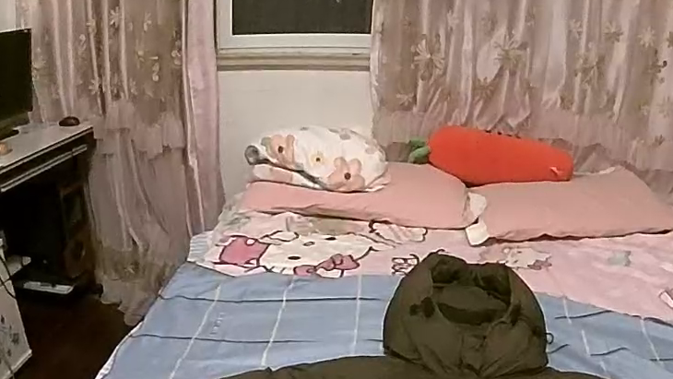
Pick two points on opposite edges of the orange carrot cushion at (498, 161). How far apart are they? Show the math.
Real span ≈ 57.2 cm
Edge pixels: (407, 145), (572, 175)
Apparent span = sqrt((572 - 407)^2 + (175 - 145)^2) = 168 px
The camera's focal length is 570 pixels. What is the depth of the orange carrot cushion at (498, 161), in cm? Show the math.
Depth = focal length * real span / apparent span = 570 * 57.2 / 168 = 194.1 cm
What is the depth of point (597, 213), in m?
1.67
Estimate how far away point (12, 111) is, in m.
1.80
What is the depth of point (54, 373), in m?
1.67
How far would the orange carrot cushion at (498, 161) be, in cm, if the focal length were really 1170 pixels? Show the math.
Depth = focal length * real span / apparent span = 1170 * 57.2 / 168 = 398.4 cm
